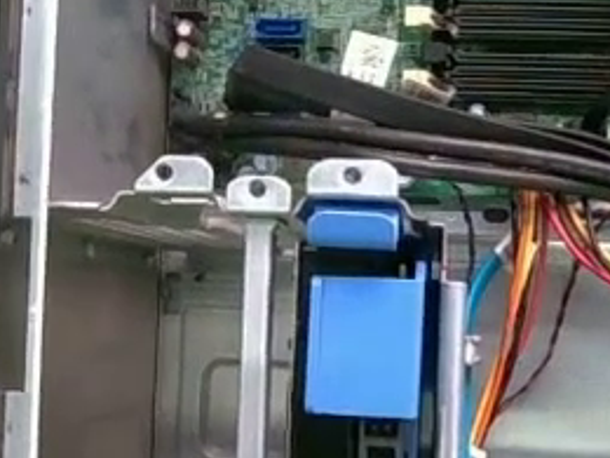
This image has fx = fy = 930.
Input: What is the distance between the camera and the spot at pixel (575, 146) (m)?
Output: about 0.249 m
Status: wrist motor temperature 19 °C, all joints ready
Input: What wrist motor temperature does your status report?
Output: 19 °C
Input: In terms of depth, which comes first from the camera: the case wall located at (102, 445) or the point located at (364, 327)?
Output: the point located at (364, 327)
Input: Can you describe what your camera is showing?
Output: The inside of a computer case, with a green circuit board at the top, black cables running across, metal brackets, a blue plastic part and colourful wires on the right.
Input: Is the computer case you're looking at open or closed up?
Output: It is open, with the parts inside exposed.
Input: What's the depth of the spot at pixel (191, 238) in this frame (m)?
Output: about 0.274 m
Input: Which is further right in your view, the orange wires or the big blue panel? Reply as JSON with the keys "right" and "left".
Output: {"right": "orange wires", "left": "big blue panel"}
